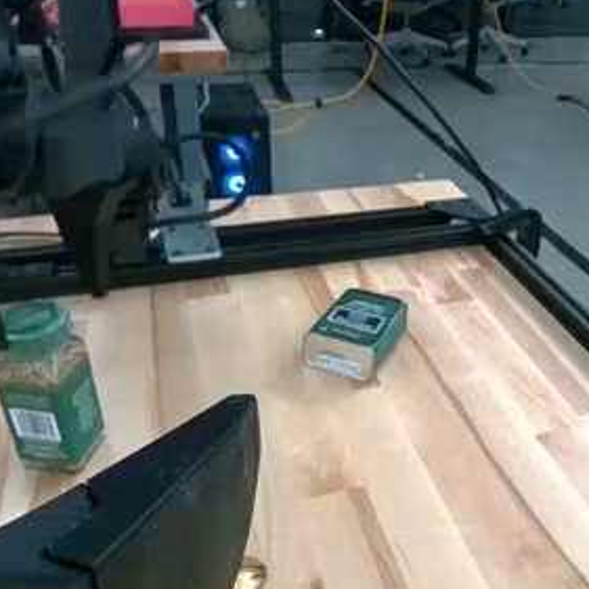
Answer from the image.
If the photo were mistakenly rotated 180 degrees and then flipped top-to-bottom, which side of centre would the green-lidded jar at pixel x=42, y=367 be on, left or right? -> right
Does the green-lidded jar fall inside the right half of the frame? -> no
